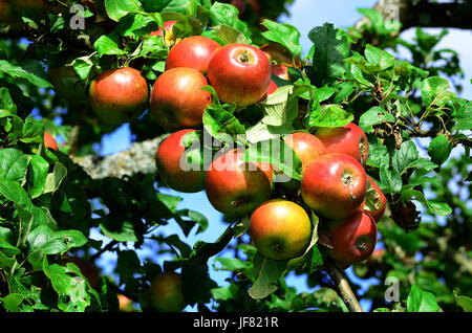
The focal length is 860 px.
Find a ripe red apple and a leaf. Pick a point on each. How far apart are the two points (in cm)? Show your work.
Ripe red apple: pixel (237, 183), depth ~ 85.2 cm
Leaf: pixel (328, 53), depth ~ 99.0 cm
Offset across the image ~ 18.1 cm
Depth offset = 99.0 - 85.2 = 13.8 cm
Total distance = sqrt(offset across the image**2 + depth offset**2) = sqrt(18.1**2 + 13.8**2) = 22.8 cm
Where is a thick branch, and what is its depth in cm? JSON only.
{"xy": [123, 160], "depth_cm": 151.5}
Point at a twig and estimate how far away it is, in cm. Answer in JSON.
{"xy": [344, 288], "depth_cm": 83.8}
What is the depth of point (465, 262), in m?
1.908
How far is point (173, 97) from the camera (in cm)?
90.3
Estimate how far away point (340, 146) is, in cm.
89.2
